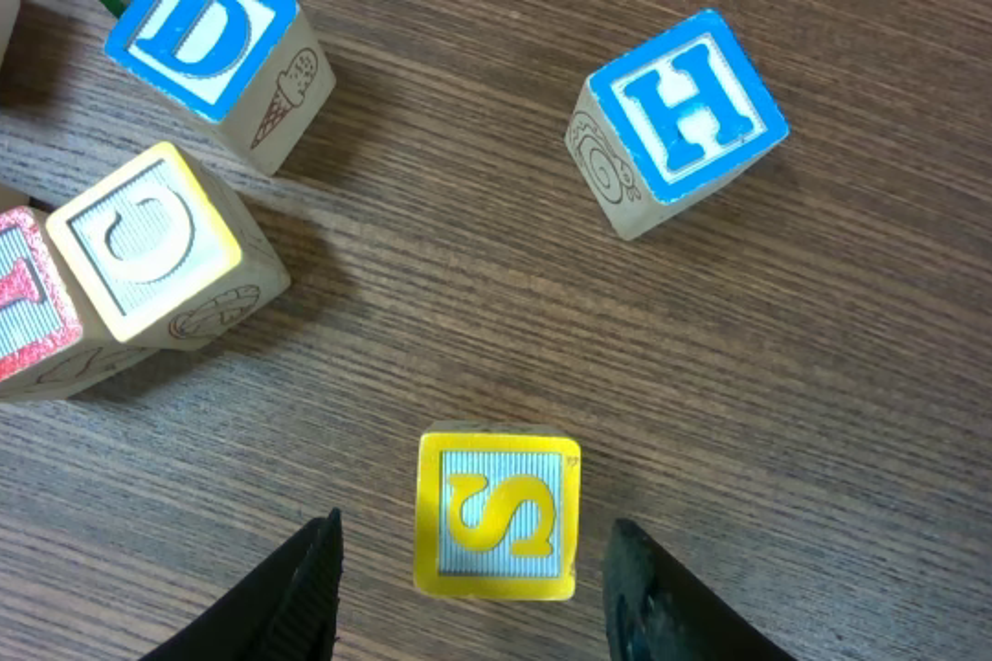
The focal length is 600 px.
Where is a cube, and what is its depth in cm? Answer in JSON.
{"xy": [676, 122], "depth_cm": 11.4}
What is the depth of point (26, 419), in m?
0.140
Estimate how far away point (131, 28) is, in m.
0.116
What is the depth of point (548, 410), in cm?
14.0
